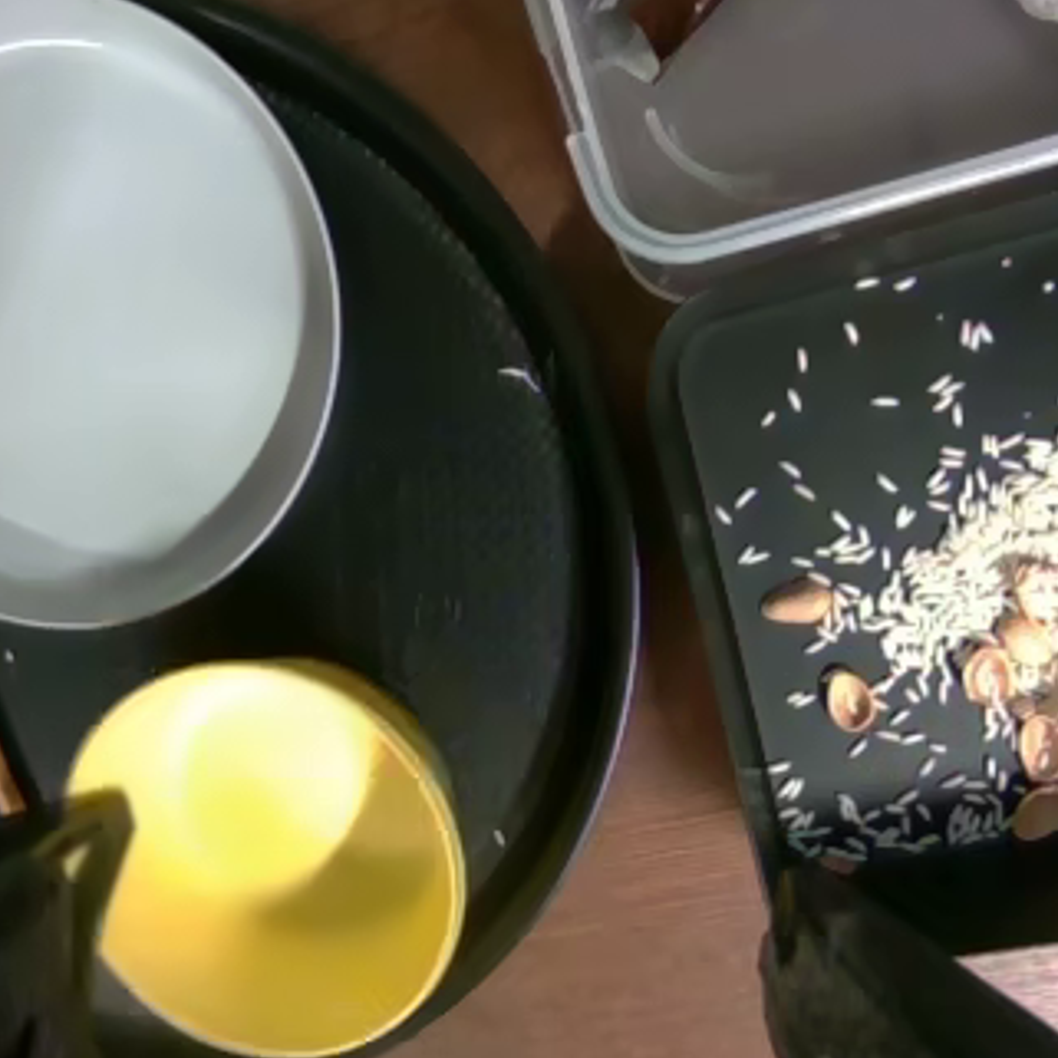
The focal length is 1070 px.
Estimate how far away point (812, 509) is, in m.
0.306
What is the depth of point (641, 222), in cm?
29.3
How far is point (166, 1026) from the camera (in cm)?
37.4
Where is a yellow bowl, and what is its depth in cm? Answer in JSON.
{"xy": [281, 921], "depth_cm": 33.7}
